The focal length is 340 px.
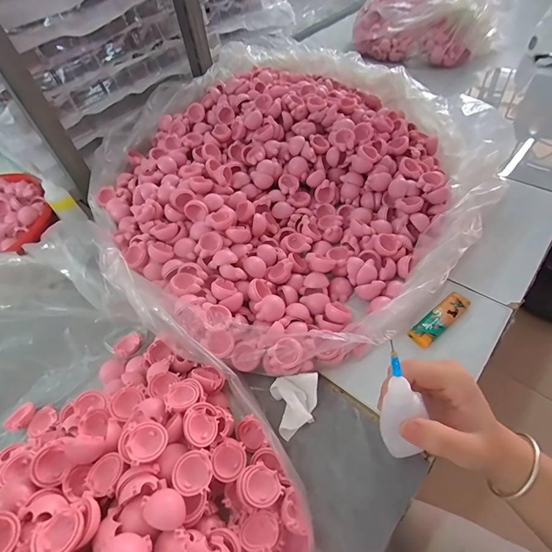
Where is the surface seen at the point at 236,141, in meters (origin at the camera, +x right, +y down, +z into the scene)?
(-0.059, -0.202, 0.514)

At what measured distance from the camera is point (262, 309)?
1.187 ft

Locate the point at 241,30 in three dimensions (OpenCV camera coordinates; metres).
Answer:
(-0.075, -0.536, 0.744)

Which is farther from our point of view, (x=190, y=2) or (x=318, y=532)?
(x=190, y=2)

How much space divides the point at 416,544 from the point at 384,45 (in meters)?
0.945

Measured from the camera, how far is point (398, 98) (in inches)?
23.05

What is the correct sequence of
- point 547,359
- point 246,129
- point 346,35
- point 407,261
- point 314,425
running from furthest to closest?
1. point 547,359
2. point 346,35
3. point 246,129
4. point 407,261
5. point 314,425

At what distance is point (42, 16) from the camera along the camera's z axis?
43.1 centimetres

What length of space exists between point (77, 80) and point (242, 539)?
0.607 m

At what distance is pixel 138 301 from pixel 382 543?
305mm

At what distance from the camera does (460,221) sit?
1.318 ft

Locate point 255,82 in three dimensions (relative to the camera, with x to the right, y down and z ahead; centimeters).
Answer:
(-3.3, -31.3, 54.9)

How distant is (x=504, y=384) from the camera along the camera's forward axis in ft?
3.569

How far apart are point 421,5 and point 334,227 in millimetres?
629

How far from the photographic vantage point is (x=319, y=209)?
48.6cm

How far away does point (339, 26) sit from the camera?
911 mm

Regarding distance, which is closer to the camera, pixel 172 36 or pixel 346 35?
pixel 172 36

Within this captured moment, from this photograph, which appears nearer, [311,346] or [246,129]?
[311,346]

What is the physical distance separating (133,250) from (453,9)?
0.816m

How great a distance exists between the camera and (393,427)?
0.249 metres

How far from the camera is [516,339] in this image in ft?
3.797

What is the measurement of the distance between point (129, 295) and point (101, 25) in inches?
16.36

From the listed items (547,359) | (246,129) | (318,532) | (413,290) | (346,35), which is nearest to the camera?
(318,532)
